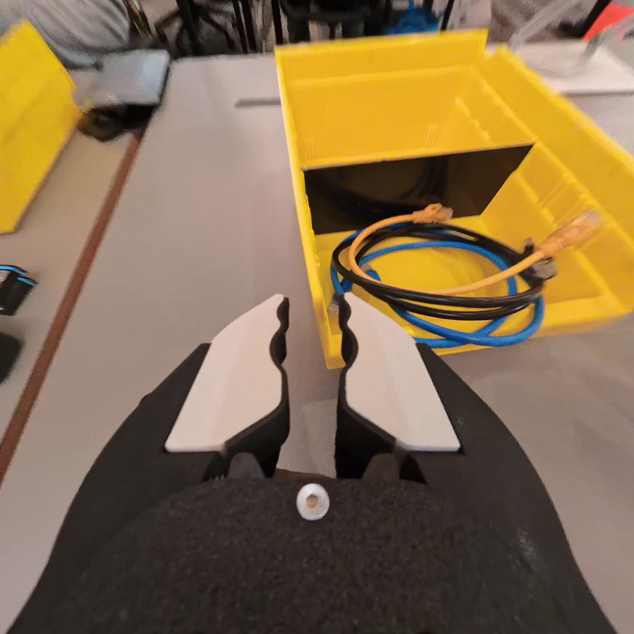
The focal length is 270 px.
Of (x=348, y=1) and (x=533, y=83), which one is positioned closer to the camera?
(x=533, y=83)

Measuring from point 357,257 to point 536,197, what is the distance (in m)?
0.154

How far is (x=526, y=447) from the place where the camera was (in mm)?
188

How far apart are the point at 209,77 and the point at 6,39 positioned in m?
0.244

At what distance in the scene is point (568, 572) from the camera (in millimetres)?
44

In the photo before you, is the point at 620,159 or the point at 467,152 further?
the point at 467,152

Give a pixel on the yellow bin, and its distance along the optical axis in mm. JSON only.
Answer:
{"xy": [384, 103], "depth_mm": 299}

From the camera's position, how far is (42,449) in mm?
194

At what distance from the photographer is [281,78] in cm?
23.3

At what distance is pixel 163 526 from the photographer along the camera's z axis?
0.151ft

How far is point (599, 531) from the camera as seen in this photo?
0.165m

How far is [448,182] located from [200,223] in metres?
0.256

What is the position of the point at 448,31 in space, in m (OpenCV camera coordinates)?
(0.868, -1.884, 1.754)

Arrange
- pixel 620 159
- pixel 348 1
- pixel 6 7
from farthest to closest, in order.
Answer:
pixel 348 1 → pixel 6 7 → pixel 620 159

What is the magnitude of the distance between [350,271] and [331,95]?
230mm

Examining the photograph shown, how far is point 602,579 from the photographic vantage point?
0.154m

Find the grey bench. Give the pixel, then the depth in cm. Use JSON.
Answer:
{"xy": [212, 212], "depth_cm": 30.5}

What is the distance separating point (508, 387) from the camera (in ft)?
0.680

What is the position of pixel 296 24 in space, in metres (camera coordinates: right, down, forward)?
(-0.113, -1.627, 1.478)

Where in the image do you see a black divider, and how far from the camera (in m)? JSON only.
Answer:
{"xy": [394, 185], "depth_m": 0.234}
